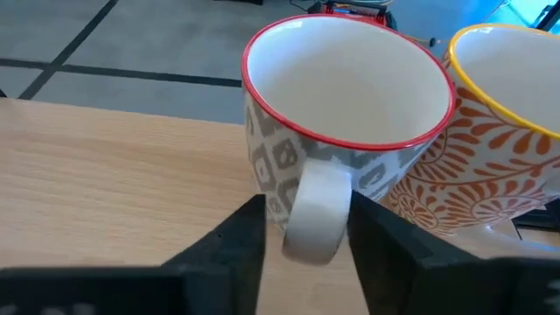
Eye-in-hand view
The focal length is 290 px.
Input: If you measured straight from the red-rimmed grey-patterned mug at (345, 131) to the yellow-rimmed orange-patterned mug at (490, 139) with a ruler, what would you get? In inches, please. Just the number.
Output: 2.4
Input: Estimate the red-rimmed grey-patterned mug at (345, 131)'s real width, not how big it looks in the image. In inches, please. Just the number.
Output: 3.1
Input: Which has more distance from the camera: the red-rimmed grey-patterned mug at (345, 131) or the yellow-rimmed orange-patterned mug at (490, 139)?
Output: red-rimmed grey-patterned mug
